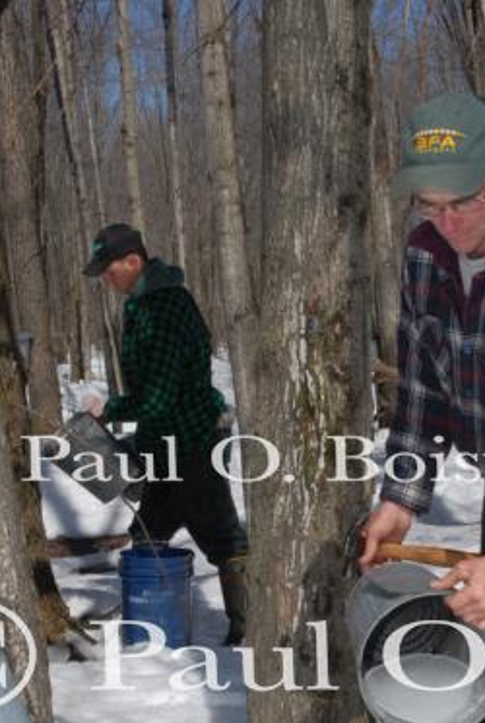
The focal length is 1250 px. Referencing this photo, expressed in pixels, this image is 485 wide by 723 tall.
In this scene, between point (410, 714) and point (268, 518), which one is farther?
point (268, 518)

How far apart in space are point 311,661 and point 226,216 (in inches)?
136

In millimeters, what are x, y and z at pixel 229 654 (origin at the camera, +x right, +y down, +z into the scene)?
(-51, 1170, 4951)

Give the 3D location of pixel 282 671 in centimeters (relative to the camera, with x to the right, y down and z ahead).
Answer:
(10, 78, 311)

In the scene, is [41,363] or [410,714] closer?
[410,714]

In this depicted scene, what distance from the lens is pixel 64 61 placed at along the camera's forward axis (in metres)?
13.2

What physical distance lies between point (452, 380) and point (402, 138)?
1.86 feet

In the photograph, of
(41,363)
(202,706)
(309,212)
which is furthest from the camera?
(41,363)

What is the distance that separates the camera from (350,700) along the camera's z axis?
3148 millimetres

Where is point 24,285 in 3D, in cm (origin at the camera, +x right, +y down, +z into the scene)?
(-158, -54, 917)

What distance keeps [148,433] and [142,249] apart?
779 millimetres

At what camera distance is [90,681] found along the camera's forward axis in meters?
4.63

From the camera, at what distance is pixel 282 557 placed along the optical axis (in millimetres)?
3094

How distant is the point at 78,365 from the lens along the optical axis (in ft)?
77.7

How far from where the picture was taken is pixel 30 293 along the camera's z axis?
29.7ft

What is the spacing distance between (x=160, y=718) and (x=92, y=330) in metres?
31.5

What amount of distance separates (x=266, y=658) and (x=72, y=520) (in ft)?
17.8

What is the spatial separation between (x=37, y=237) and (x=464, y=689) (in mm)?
7105

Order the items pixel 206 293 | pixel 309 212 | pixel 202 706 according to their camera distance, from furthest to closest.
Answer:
pixel 206 293 > pixel 202 706 > pixel 309 212

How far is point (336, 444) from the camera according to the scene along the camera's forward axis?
3.06m

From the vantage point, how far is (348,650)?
3093 millimetres

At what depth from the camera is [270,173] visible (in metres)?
3.13
